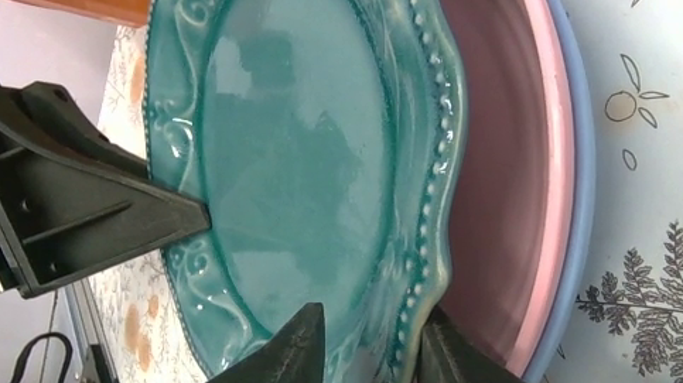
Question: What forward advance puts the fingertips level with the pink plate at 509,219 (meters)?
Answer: 0.020 meters

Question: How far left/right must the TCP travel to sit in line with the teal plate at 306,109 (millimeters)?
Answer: left by 22 millimeters

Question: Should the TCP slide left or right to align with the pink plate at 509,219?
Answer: right

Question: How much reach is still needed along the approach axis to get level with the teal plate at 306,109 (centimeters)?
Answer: 7.8 centimeters

